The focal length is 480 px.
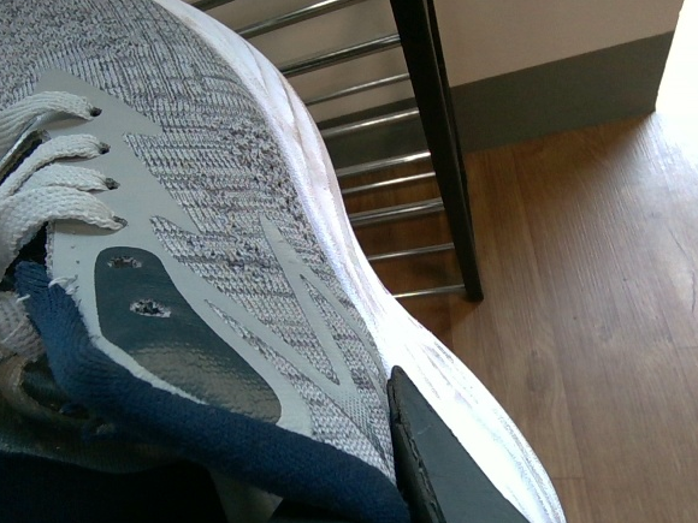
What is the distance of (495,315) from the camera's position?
597 mm

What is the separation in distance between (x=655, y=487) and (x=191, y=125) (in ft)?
1.847

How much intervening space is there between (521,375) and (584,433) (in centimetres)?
8.6

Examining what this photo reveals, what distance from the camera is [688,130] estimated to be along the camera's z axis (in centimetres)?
63.5

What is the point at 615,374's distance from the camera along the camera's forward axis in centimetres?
53.1

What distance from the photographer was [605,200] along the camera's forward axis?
2.049 feet

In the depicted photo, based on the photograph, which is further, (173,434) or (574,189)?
(574,189)

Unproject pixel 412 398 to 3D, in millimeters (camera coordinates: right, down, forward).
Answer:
(11, 24, 82)

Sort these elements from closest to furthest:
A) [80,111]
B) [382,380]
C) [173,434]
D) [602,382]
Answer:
[173,434], [382,380], [80,111], [602,382]

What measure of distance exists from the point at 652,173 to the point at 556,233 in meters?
0.145

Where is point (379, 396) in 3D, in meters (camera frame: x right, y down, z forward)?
(0.005, 0.023, 0.080)

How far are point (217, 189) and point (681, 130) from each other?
0.732 meters

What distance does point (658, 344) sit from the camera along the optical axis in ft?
1.747

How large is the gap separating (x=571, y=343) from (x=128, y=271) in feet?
1.883

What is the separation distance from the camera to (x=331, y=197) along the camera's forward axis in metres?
0.140

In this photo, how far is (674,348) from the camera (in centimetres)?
52.6

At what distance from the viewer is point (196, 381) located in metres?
0.061

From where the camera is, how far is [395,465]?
2.89 inches

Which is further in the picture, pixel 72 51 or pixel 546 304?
pixel 546 304

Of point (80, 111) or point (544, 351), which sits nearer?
point (80, 111)

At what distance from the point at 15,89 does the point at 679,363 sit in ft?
2.018

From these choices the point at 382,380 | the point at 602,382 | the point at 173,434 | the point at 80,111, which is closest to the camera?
the point at 173,434

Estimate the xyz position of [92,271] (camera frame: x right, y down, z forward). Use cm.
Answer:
(-3.8, 0.1, 7.1)
